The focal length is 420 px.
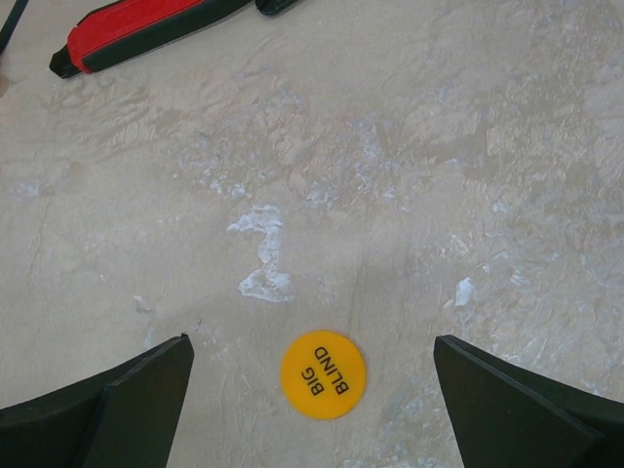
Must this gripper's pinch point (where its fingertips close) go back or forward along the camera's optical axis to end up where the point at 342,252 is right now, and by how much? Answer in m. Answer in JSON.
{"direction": "forward", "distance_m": 0.102}

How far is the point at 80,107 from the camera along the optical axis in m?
0.282

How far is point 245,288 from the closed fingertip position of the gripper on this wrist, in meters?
0.114

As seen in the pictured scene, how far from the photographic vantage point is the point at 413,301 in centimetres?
23.9

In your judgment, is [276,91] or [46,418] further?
[276,91]

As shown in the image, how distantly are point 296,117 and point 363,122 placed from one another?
41mm

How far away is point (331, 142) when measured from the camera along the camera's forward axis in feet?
0.842

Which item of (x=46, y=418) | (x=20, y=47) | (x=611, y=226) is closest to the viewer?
(x=46, y=418)

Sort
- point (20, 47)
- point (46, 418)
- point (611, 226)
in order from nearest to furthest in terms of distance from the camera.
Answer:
point (46, 418), point (611, 226), point (20, 47)

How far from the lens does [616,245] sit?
0.748ft

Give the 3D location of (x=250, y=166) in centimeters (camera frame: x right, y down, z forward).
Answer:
(-3.8, -4.2, 26.1)

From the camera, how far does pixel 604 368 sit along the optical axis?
0.725 ft

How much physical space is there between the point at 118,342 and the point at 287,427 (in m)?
0.114

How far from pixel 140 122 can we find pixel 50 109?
0.218ft

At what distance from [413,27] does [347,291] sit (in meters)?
0.166

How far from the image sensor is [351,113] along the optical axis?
25.7cm

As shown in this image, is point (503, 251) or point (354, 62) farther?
point (354, 62)

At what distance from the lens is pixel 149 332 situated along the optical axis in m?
0.256

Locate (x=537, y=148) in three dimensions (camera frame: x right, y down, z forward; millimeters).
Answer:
(130, -49, 240)

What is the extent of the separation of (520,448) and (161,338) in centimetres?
21.7

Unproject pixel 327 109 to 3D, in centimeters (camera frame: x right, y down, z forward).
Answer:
(0.9, -7.6, 26.0)

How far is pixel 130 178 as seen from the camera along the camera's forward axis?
271 mm

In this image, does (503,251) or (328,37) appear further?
(328,37)

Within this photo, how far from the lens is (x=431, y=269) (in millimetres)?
240

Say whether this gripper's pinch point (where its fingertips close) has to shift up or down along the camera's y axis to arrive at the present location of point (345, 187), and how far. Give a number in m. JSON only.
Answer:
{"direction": "up", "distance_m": 0.065}

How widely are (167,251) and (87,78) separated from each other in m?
0.131

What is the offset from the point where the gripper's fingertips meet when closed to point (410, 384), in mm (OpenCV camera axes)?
(55, 46, 87)
